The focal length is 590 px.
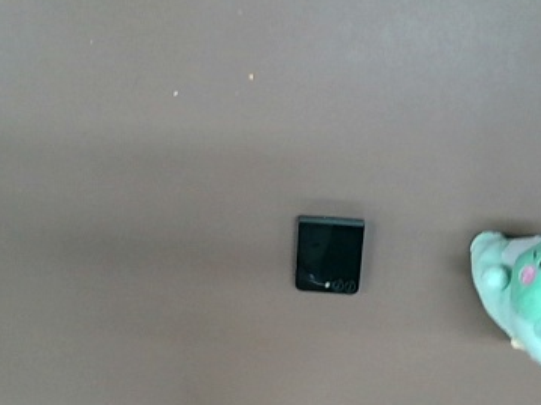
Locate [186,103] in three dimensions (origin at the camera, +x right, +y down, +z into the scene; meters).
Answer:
(-0.086, -0.102, 0.621)

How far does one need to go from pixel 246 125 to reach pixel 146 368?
12.18 inches

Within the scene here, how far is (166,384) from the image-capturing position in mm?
690

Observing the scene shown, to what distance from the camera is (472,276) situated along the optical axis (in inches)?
23.39

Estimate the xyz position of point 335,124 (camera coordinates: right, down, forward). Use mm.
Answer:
(68, -81, 609)

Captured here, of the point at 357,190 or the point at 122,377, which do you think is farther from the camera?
the point at 122,377

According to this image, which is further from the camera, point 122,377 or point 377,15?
point 122,377

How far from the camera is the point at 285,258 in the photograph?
644 mm

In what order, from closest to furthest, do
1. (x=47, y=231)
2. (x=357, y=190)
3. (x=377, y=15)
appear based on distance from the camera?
1. (x=377, y=15)
2. (x=357, y=190)
3. (x=47, y=231)

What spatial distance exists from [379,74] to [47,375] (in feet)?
1.70

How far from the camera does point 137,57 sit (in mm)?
617

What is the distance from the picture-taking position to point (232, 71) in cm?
60.9

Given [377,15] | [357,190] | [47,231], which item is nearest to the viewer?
[377,15]

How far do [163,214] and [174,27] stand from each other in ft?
0.64

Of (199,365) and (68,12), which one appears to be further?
(199,365)

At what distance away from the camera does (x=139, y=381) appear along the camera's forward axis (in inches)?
27.31

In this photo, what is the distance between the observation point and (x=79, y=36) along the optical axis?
2.031ft

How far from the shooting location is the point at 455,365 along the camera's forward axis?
0.65 meters

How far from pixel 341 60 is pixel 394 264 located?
0.22m

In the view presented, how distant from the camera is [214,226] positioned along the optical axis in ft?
2.12

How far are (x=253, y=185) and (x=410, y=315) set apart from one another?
227 millimetres

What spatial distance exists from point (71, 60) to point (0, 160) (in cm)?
13.6

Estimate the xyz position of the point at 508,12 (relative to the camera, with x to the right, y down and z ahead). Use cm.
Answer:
(23.4, -18.6, 56.9)
